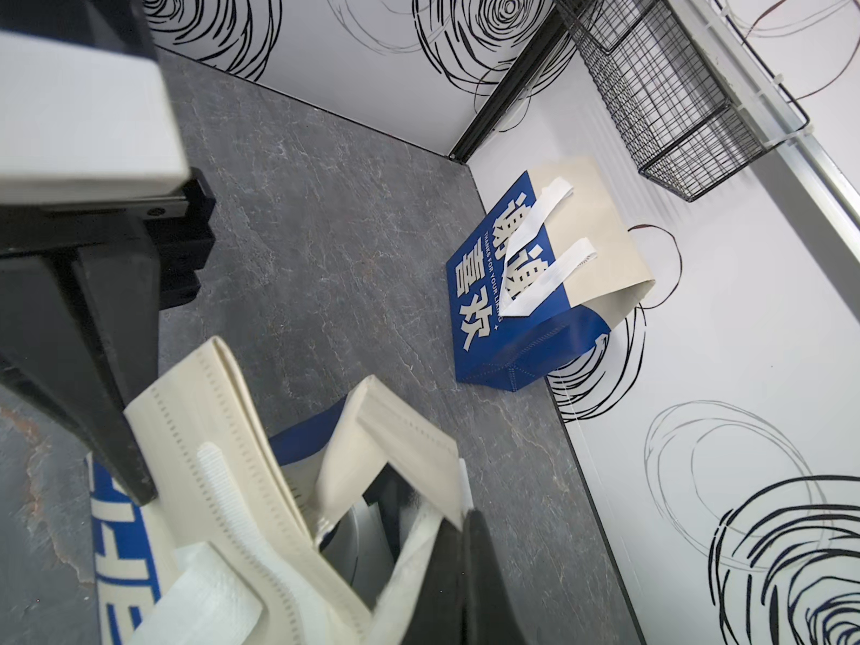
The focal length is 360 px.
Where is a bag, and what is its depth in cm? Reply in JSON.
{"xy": [550, 276], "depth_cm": 40.1}
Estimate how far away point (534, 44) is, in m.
0.66
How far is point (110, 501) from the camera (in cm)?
13.4
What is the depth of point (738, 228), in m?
0.47
